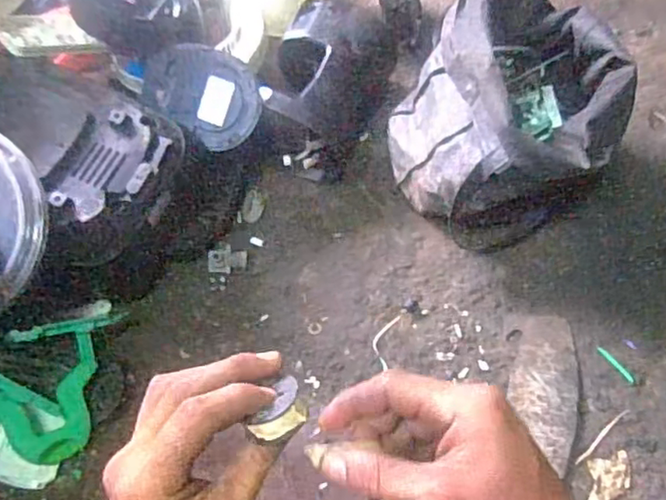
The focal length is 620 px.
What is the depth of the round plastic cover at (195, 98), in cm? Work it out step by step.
Edge pixels: (153, 57), (254, 133)
True size ≈ 19.4 cm
Apparent size = √((254 − 153)² + (133 − 57)²) = 126 px
Distance = focal length × true size / apparent size = 620 × 19.4 / 126 = 95.5 cm
